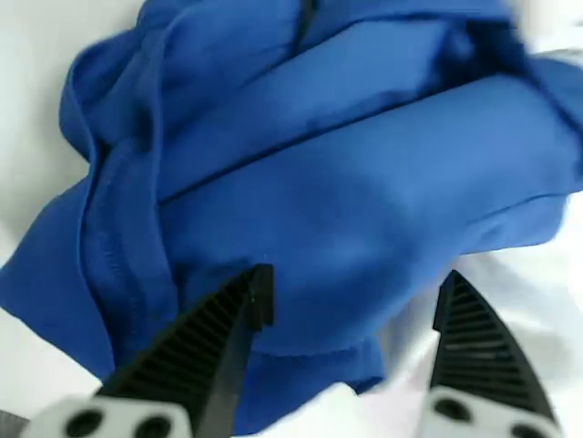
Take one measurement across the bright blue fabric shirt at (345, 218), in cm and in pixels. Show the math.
Real span ~ 18.4 cm
Opposite edges: (37, 218), (561, 218)
Apparent span = 561 - 37 = 524 px
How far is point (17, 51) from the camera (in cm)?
17.5
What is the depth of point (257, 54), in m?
0.14
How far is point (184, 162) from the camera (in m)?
0.13
